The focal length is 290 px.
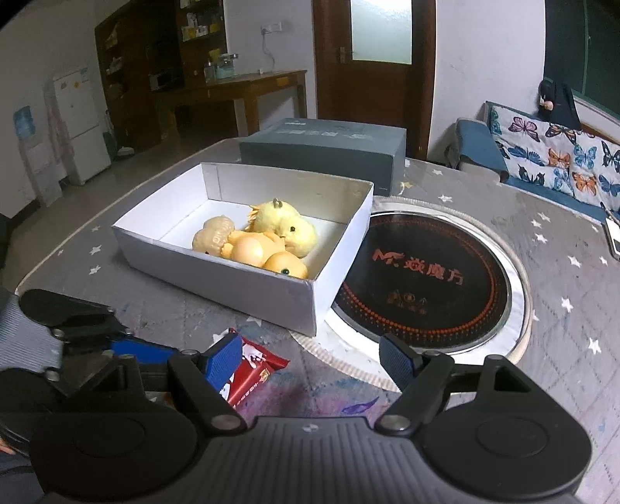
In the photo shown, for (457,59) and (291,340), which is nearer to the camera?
(291,340)

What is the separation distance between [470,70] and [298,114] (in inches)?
53.10

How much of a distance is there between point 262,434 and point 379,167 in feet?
1.334

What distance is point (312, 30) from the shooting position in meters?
1.549

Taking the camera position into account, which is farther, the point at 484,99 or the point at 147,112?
the point at 147,112

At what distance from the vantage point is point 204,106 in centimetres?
233.4

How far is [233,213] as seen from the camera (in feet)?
1.323

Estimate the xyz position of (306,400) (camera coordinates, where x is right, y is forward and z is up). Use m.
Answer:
(-0.002, 0.202, -0.100)

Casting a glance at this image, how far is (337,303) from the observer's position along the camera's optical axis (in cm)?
27.9

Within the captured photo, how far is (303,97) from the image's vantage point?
192.5cm

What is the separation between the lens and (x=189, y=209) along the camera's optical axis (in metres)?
0.409

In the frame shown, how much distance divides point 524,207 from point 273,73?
177.3cm

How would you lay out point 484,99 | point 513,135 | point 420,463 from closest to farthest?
point 420,463 < point 513,135 < point 484,99

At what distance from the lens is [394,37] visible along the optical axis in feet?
5.081

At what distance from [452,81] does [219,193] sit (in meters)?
1.830

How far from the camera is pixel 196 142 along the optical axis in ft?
8.754

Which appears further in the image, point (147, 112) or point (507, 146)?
point (147, 112)

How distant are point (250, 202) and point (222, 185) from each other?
0.053 m

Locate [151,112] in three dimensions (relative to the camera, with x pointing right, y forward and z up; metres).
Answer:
(-2.026, 2.878, 1.987)

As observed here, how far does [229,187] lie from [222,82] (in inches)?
58.58

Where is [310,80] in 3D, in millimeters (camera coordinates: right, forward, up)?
(2, 1832, 1400)

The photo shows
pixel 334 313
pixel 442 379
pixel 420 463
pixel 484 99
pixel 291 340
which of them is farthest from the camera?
pixel 484 99

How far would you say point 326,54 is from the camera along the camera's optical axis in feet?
5.491
